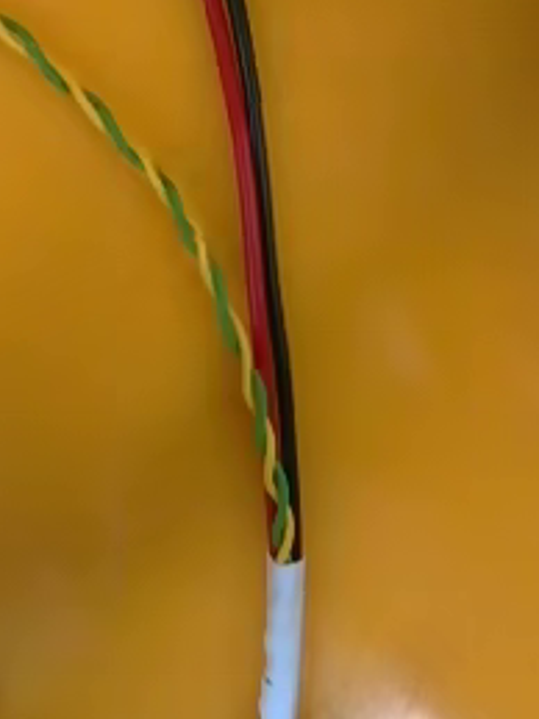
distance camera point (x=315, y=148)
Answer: That's 11.8cm.
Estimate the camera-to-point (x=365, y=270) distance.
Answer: Roughly 12.4cm.
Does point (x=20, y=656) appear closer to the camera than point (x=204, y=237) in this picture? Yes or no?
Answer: No.
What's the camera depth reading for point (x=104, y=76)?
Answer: I'd estimate 11.4cm.
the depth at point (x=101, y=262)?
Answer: Depth: 12.2cm.
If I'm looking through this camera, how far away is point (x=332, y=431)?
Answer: It's about 13.2cm away.
